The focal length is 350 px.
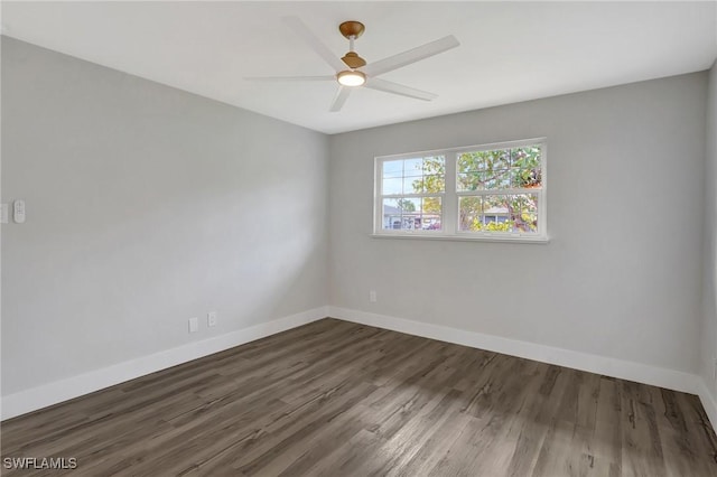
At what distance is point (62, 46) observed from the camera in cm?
237

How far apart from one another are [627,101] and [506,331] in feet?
7.41

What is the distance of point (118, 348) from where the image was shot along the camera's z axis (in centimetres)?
278

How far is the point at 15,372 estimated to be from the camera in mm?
2289

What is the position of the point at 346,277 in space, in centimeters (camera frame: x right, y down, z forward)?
(-16, 51, 467)

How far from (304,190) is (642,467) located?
12.6ft

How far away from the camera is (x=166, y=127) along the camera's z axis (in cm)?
305

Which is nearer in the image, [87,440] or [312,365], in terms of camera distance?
[87,440]

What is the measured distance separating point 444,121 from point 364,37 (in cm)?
187

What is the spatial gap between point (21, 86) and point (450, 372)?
377 cm

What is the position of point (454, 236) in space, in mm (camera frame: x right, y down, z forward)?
(1037, -18, 3820)

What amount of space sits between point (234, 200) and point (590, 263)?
3.39m

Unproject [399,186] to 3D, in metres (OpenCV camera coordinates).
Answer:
(0.50, -0.64, 4.36)

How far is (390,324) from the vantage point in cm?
429

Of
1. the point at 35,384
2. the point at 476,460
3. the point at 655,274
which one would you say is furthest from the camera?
the point at 655,274

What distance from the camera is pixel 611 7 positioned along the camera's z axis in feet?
6.17

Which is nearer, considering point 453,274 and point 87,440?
point 87,440

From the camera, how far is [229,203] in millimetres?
3576

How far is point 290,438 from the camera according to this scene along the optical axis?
6.86 feet

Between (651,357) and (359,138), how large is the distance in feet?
12.0

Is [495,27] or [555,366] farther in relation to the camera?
[555,366]

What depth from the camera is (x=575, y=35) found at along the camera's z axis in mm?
2162

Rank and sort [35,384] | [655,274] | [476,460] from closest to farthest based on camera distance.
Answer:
[476,460] < [35,384] < [655,274]
